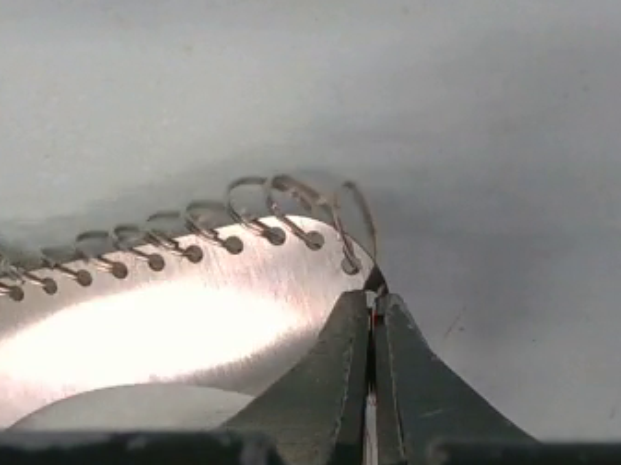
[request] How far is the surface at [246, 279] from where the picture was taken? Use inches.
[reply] 7.3
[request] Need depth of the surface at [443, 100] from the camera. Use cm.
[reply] 19.6
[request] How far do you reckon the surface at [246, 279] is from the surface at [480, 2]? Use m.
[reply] 0.097
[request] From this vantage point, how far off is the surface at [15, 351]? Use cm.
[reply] 19.7
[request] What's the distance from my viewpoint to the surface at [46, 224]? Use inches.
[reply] 8.0
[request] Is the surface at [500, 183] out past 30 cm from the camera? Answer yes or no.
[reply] No.
